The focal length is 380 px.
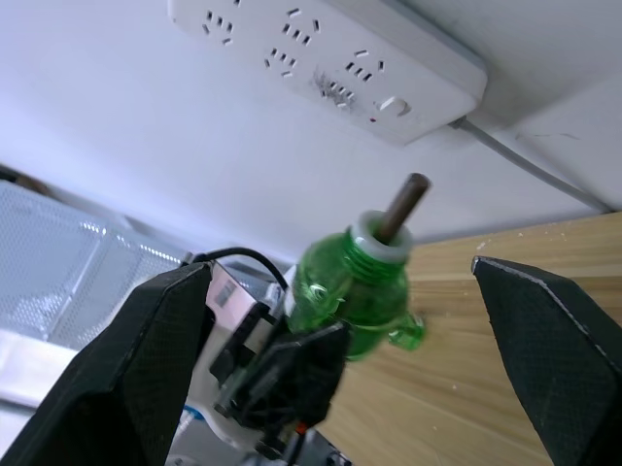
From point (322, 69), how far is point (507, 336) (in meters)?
0.190

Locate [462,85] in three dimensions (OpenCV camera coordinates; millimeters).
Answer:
(84, -82, 210)

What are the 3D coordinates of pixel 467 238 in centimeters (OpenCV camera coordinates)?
(19.6, 0.6, 47.2)

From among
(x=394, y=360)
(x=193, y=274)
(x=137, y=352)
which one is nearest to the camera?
(x=137, y=352)

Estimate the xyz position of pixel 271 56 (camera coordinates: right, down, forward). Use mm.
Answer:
(-24, -108, 230)

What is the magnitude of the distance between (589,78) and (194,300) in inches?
10.09

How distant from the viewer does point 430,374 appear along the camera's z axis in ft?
1.436

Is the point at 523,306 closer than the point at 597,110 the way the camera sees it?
Yes

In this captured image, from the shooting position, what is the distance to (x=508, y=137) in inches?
11.42

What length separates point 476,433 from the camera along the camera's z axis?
1.154 ft

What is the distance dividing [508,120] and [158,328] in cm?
28.4

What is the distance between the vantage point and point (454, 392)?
1.295ft

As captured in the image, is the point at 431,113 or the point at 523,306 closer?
the point at 523,306

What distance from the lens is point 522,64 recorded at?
8.90 inches

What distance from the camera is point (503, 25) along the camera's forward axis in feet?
0.675

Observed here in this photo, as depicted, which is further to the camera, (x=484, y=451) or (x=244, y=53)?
(x=484, y=451)

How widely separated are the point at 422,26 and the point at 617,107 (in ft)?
0.452

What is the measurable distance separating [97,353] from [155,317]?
0.035 ft

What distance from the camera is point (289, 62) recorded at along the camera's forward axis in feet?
0.758

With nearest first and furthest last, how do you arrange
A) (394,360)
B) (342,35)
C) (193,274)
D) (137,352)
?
(137,352) < (193,274) < (342,35) < (394,360)

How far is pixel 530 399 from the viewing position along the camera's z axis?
7.8cm

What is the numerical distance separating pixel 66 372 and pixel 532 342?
0.289 feet

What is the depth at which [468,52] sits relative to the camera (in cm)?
22.2
